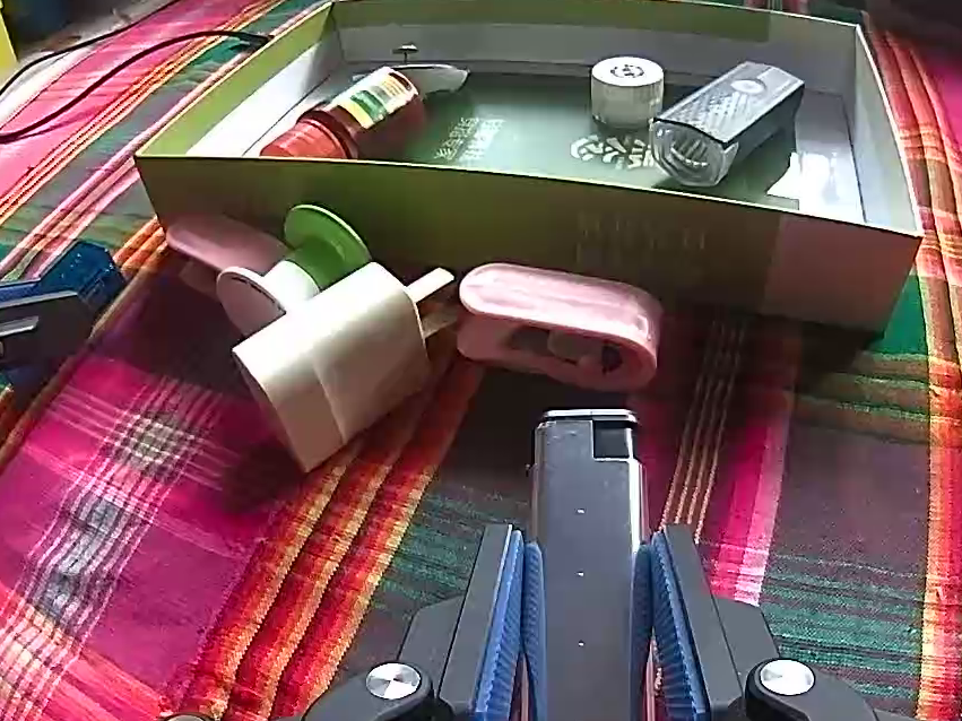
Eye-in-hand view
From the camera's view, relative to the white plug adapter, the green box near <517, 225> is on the right.
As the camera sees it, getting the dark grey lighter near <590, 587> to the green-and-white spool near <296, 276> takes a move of 7.3 cm to the left, 6.1 cm up and 5.0 cm forward.
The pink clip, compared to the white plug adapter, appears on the right side in the image.
